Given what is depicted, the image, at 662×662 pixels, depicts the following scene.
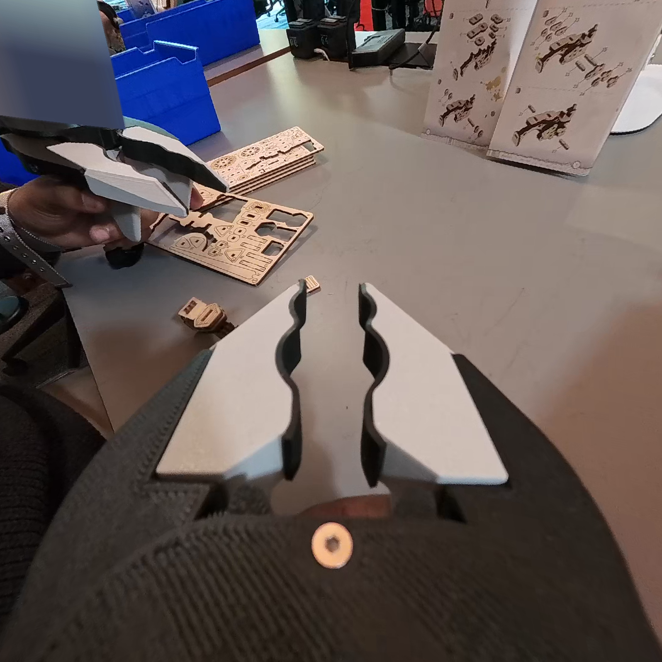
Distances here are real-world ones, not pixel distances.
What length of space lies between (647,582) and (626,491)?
3.1 cm

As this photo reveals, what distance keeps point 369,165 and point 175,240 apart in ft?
0.710

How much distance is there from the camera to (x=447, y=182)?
305 millimetres

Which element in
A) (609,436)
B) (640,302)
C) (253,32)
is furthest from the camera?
(253,32)

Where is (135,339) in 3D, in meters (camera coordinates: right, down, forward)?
(-0.151, 0.005, 0.260)

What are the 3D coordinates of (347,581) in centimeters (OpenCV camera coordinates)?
(0.2, 3.4, 4.8)

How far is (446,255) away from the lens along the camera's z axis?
0.248m

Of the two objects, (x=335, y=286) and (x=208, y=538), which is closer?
(x=208, y=538)

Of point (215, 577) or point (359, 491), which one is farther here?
point (359, 491)

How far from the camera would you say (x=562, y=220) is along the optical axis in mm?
247

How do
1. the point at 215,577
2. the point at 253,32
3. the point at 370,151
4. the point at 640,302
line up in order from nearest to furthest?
the point at 215,577, the point at 640,302, the point at 370,151, the point at 253,32

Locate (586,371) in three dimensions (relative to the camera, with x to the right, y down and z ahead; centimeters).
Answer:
(13.5, 2.1, 17.6)

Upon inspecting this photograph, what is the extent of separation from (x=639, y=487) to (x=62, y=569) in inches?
7.68

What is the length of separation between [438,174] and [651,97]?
0.756ft

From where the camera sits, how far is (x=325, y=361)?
0.213 metres

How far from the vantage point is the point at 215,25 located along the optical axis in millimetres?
754

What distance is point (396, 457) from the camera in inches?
2.76

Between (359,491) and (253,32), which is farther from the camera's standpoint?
(253,32)

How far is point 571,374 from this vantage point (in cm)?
17.7

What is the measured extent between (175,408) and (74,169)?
8.38 inches

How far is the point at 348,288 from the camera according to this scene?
0.812 feet

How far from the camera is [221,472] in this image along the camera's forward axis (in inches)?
2.57
